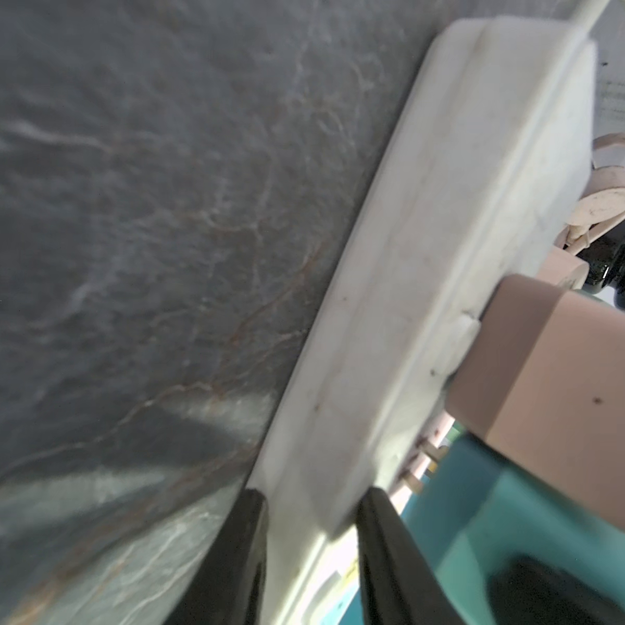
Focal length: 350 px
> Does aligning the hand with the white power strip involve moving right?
Yes.
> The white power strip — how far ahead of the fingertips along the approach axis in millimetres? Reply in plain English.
It's 7 millimetres.
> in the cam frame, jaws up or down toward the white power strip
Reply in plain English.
Shift up.
